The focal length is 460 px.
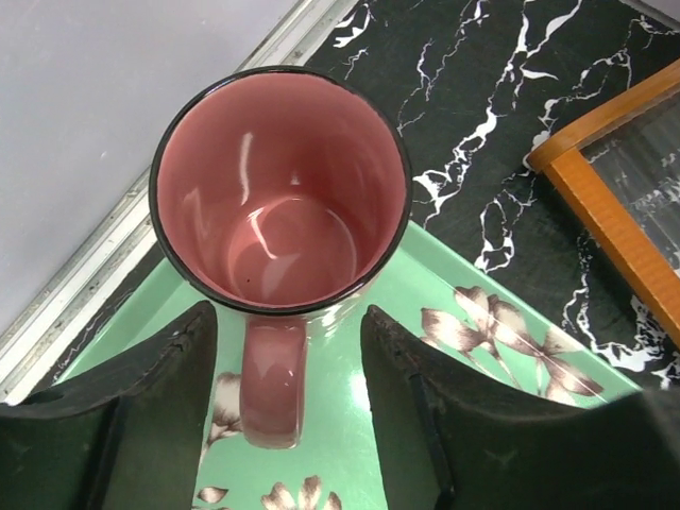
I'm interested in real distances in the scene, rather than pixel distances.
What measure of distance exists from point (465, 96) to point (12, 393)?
1.086ft

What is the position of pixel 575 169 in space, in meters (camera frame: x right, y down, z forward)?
(0.128, -0.047, 0.263)

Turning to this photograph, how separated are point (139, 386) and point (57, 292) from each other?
0.232 meters

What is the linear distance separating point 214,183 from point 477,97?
20.3 centimetres

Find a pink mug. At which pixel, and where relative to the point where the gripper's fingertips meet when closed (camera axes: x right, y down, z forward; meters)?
(281,191), offset (-0.007, -0.045, 0.037)

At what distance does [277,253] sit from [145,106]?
15.4cm

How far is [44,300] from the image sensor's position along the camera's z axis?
266mm

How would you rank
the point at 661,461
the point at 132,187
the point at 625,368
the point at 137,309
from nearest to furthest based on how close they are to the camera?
the point at 661,461, the point at 137,309, the point at 625,368, the point at 132,187

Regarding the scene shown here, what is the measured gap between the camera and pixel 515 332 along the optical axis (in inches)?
10.25

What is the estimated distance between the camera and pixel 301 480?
23.4 centimetres

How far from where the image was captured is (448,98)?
0.300 m

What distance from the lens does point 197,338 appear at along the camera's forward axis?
119 millimetres

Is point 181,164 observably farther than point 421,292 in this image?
No

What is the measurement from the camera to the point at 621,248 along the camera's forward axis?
255 mm

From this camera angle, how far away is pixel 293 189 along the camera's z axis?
0.609ft

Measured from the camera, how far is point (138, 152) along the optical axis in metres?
0.288

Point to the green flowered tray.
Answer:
(451, 346)

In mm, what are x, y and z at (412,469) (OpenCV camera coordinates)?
(14, 42, 90)

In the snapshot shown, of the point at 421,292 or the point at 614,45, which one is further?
the point at 614,45
